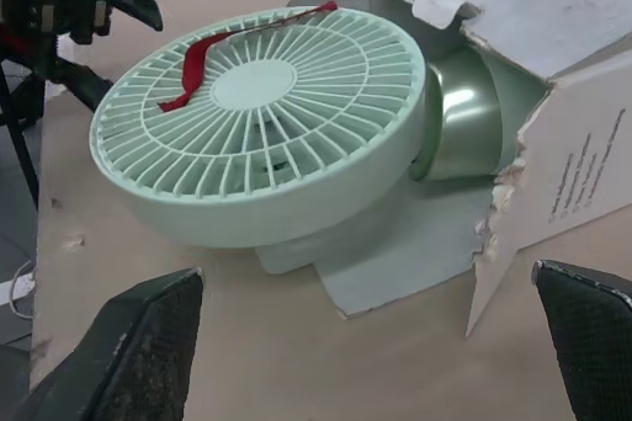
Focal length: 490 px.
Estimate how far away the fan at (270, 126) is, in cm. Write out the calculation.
Real size ≈ 12.9 cm
Opposite edges: (100, 169), (422, 89)
Size in pixels = √((422 - 100)² + (169 - 89)²) = 332 px
Depth = focal length · real size / size in pixels = 490 · 12.9 / 332 = 19.0 cm
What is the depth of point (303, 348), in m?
0.206
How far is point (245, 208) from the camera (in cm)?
16.4
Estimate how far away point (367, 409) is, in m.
0.183
